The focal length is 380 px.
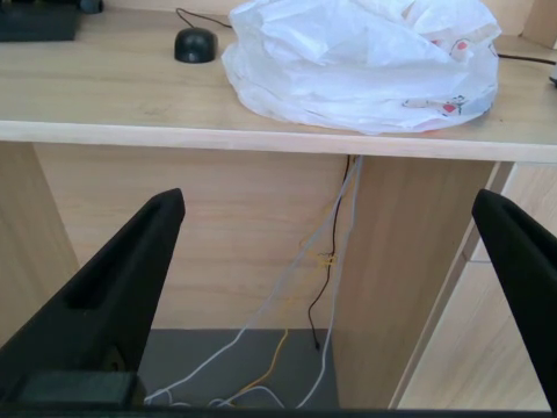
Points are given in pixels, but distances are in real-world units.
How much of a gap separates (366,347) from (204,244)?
51.4cm

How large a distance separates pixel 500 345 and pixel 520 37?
60.4cm

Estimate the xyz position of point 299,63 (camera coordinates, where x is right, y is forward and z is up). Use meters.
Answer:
(0.016, 0.286, 0.109)

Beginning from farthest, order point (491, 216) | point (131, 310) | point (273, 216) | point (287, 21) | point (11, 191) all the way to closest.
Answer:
point (273, 216) → point (11, 191) → point (287, 21) → point (491, 216) → point (131, 310)

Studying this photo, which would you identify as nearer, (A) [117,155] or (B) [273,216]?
(A) [117,155]

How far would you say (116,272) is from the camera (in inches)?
3.70

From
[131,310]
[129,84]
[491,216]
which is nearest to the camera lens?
[131,310]

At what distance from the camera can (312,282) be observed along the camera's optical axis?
3.747ft

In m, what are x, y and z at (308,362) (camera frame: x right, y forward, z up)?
(0.094, 1.188, -0.491)

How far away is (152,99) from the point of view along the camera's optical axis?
386 millimetres

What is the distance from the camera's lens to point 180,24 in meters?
0.659

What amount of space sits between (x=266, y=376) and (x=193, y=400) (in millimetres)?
222

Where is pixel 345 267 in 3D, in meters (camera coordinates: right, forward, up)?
(0.184, 1.028, -0.163)

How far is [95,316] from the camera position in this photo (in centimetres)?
8.0

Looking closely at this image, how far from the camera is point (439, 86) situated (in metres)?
0.310

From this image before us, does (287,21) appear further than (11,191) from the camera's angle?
No

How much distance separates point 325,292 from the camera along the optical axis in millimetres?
1158

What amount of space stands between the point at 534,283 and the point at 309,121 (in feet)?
0.862

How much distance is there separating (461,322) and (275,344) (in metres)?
0.820

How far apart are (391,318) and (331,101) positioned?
486 mm

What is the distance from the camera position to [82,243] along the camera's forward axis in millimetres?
1083

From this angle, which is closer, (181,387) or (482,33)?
(482,33)

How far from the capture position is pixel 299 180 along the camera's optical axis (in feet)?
3.059
